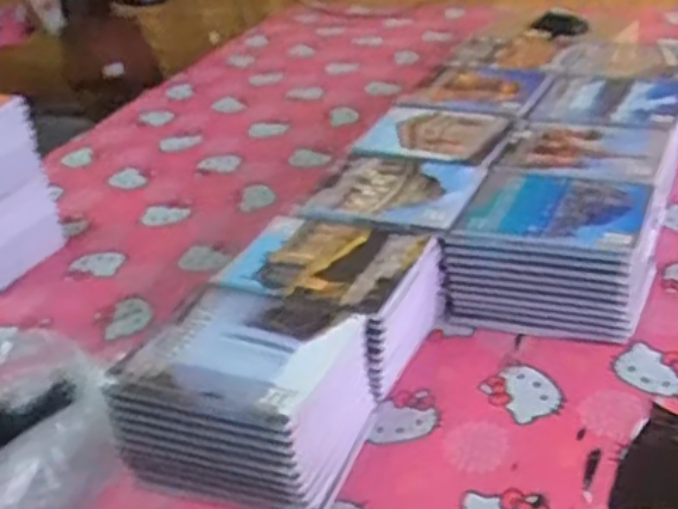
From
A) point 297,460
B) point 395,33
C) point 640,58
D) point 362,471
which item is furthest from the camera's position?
point 395,33

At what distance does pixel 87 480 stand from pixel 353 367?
0.906 ft

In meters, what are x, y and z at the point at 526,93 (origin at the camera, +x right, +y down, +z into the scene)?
(0.275, -0.236, 1.213)

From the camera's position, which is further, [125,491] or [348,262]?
[348,262]

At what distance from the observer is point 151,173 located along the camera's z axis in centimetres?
149.9

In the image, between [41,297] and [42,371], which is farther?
[41,297]

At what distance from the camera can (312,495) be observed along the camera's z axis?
2.456 feet

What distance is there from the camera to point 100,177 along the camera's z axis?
4.945 ft

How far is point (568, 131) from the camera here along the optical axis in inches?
44.43

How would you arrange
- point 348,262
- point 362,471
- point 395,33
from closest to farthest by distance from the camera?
point 362,471
point 348,262
point 395,33

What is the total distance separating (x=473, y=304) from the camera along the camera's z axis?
3.119 ft

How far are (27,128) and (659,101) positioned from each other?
2.889 ft

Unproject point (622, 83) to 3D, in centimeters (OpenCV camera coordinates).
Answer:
(42.8, -25.9, 124.3)

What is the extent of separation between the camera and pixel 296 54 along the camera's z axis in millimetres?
1935

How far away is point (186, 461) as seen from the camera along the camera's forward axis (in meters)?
0.77

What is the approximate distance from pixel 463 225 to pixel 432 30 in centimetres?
107.2

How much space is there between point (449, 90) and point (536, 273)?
454 mm

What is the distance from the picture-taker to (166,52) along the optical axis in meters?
2.58

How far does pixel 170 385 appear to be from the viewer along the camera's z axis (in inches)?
29.84

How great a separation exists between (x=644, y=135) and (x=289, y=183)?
552 mm

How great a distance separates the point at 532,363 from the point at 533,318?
6.3cm

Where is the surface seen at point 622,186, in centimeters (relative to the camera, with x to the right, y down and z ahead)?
(33.8, -8.1, 98.0)
